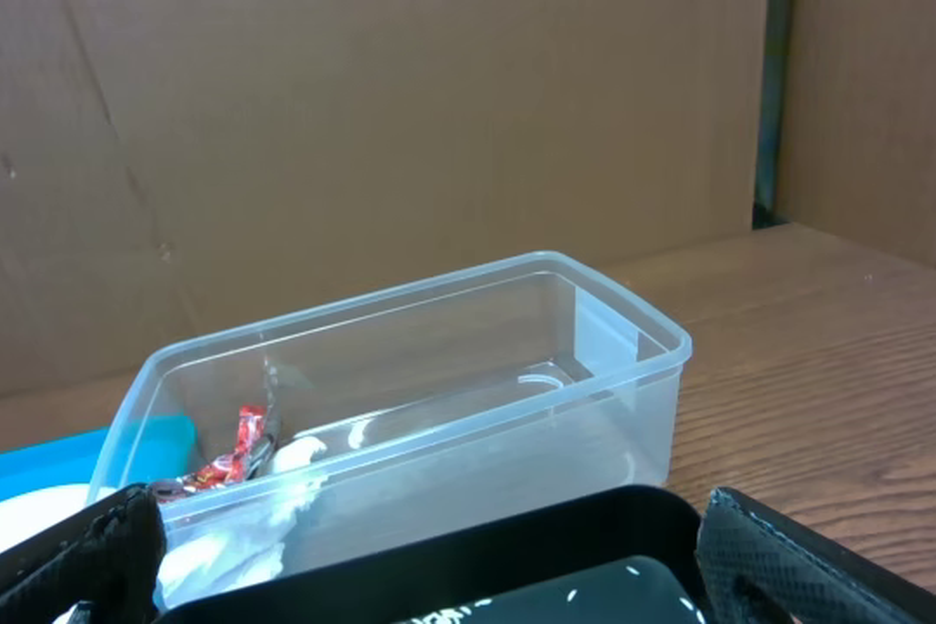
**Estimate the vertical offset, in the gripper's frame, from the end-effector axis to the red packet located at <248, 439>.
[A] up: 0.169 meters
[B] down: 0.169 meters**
B

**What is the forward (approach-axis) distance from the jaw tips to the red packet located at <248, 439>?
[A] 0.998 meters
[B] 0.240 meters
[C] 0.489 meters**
B

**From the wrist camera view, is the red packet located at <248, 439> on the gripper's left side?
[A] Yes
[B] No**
A

